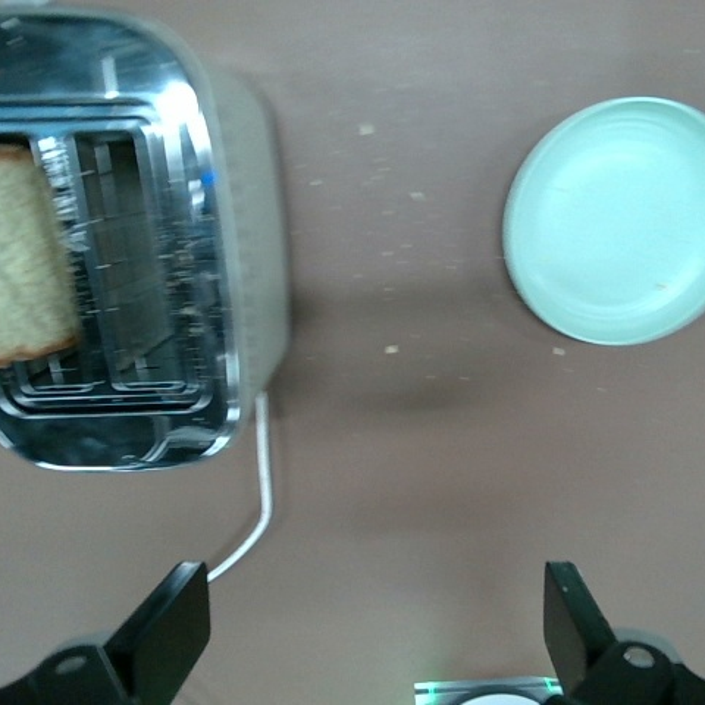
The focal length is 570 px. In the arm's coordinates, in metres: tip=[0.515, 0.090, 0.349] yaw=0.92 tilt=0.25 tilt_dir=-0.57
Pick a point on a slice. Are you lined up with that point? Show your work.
Slice: at (6, 290)
Going straight down, the gripper lands at: (393, 295)
Offset right in the picture ≈ -0.192 m
Offset up in the picture ≈ 0.054 m
Picture right, in the arm's axes = (cos(yaw), sin(yaw)) = (cos(0.92), sin(0.92)) = (0.606, 0.796)
Picture up, in the arm's axes = (-sin(yaw), cos(yaw)) = (-0.796, 0.606)
Move = offset right · picture right + offset up · picture up = -0.192 · (0.606, 0.796) + 0.054 · (-0.796, 0.606) = (-0.159, -0.120) m
Goal = tip + move = (0.515, 0.090) + (-0.159, -0.120) = (0.356, -0.030) m
Distance to move = √((-0.159)² + (-0.120)²) = 0.199 m
Lined up (within 0.02 m)? 0.199 ≥ 0.02, so no
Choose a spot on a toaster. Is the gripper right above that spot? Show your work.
Toaster: at (150, 140)
Going straight down, the gripper lands at: (393, 295)
Offset right in the picture ≈ -0.116 m
Offset up in the picture ≈ 0.124 m
Picture right, in the arm's axes = (cos(yaw), sin(yaw)) = (cos(0.92), sin(0.92)) = (0.606, 0.796)
Picture up, in the arm's axes = (-sin(yaw), cos(yaw)) = (-0.796, 0.606)
Move = offset right · picture right + offset up · picture up = -0.116 · (0.606, 0.796) + 0.124 · (-0.796, 0.606) = (-0.169, -0.017) m
Goal = tip + move = (0.515, 0.090) + (-0.169, -0.017) = (0.346, 0.073) m
Distance to move = √((-0.169)² + (-0.017)²) = 0.170 m
Lined up (within 0.02 m)? 0.170 ≥ 0.02, so no
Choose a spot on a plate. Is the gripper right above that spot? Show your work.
Plate: at (630, 206)
Going straight down, the gripper lands at: (393, 295)
Offset right in the picture ≈ 0.201 m
Offset up in the picture ≈ 0.073 m
Picture right, in the arm's axes = (cos(yaw), sin(yaw)) = (cos(0.92), sin(0.92)) = (0.606, 0.796)
Picture up, in the arm's axes = (-sin(yaw), cos(yaw)) = (-0.796, 0.606)
Move = offset right · picture right + offset up · picture up = 0.201 · (0.606, 0.796) + 0.073 · (-0.796, 0.606) = (0.064, 0.204) m
Goal = tip + move = (0.515, 0.090) + (0.064, 0.204) = (0.579, 0.294) m
Distance to move = √(0.064² + 0.204²) = 0.214 m
Lined up (within 0.02 m)? 0.214 ≥ 0.02, so no
